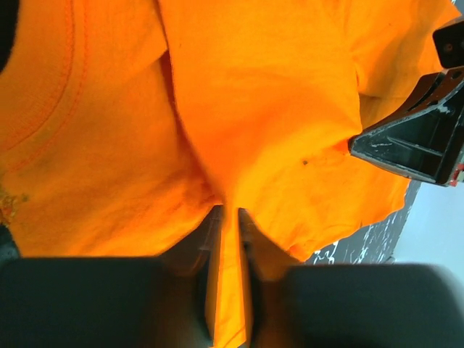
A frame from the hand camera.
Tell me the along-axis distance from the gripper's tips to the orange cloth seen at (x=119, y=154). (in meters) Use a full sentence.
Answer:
Along where the gripper points, the separation between its tips and the orange cloth seen at (x=119, y=154) is 0.009 m.
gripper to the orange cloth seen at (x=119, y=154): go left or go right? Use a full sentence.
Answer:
To bring the tool in line with the orange cloth seen at (x=119, y=154), nudge it left.
